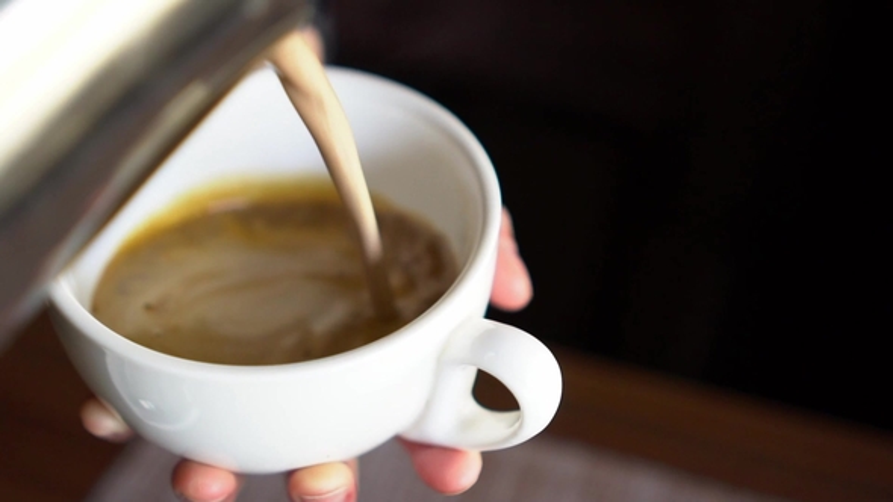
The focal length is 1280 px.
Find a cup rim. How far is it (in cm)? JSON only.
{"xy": [360, 353], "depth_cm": 26.4}
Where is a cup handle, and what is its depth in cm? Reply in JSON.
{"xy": [506, 368], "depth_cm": 27.3}
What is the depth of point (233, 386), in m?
0.260
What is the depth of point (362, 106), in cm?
33.6
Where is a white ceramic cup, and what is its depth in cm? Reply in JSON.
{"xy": [341, 381], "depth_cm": 26.5}
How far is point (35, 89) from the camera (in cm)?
22.0
